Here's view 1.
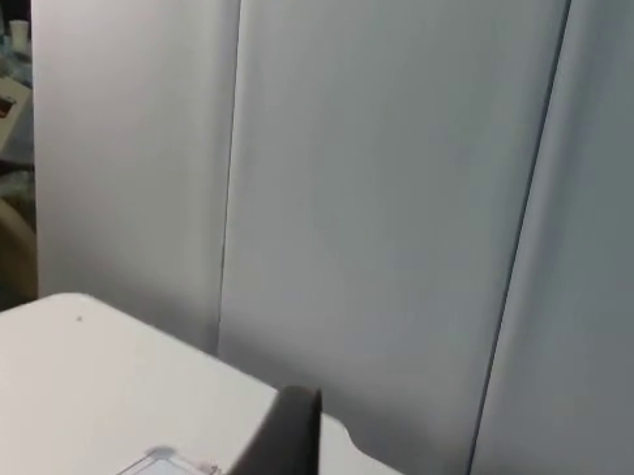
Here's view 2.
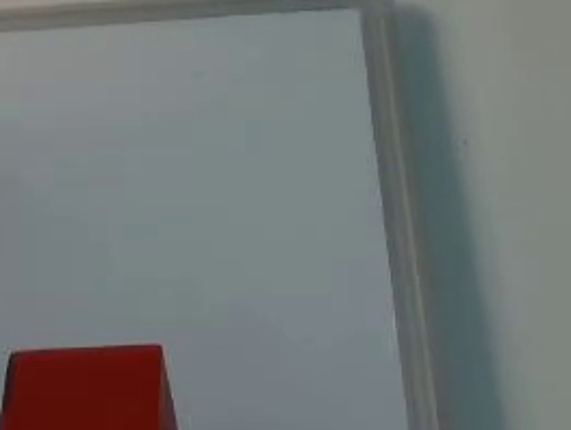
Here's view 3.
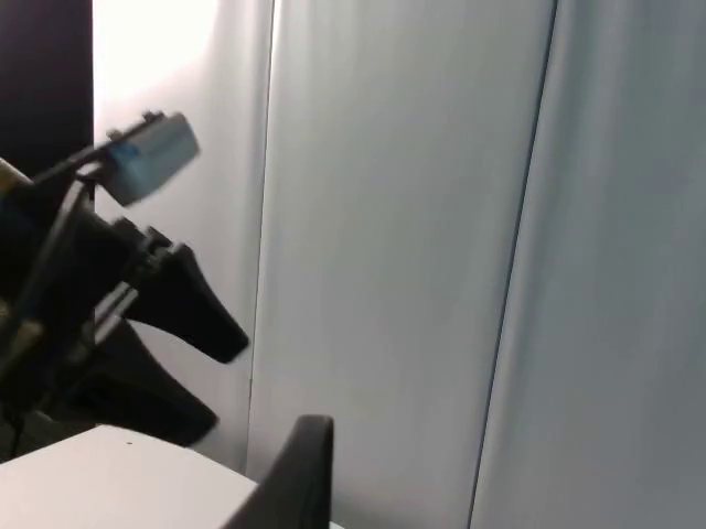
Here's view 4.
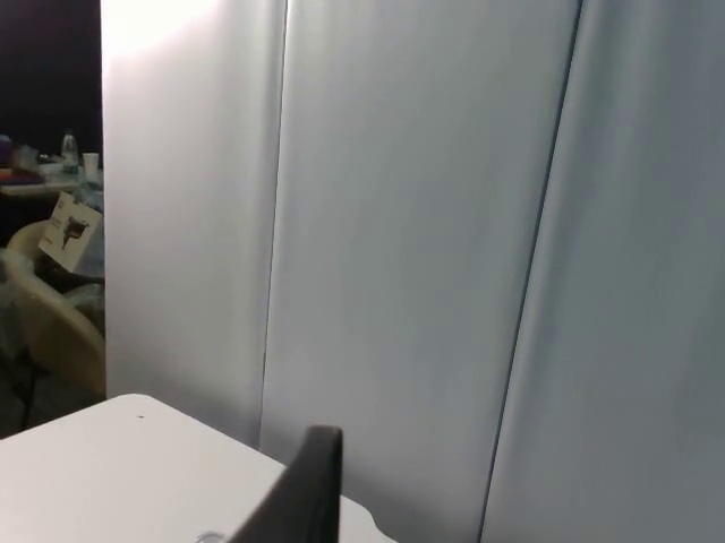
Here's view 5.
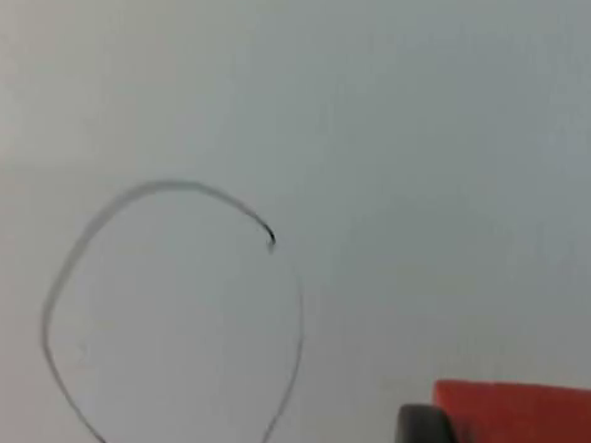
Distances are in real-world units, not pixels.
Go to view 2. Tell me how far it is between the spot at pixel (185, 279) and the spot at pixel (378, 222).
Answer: 8.1 cm.
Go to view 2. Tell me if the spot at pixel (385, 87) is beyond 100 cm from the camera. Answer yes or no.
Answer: No.
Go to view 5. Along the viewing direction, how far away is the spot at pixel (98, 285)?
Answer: 33.0 cm.
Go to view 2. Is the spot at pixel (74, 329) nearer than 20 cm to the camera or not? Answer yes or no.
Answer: No.
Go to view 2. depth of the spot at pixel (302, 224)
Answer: 53.2 cm.
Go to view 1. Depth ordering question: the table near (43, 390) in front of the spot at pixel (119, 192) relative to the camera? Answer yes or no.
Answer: Yes.
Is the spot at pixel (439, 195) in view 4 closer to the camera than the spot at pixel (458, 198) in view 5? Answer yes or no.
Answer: No.
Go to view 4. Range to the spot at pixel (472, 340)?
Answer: 82.9 cm.
